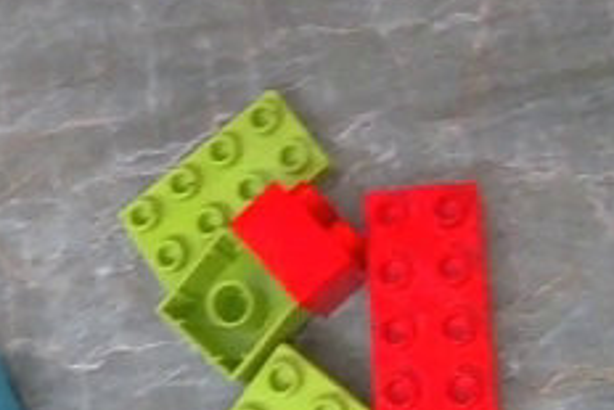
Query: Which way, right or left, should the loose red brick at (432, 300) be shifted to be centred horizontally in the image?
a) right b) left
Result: b
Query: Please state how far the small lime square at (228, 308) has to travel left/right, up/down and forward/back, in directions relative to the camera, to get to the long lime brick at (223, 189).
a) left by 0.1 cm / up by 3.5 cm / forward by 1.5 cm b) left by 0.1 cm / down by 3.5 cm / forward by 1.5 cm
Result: a
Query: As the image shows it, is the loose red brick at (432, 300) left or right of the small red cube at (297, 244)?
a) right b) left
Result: a
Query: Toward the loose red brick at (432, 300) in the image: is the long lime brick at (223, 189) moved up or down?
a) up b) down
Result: b
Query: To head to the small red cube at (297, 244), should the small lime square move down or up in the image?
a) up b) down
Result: a
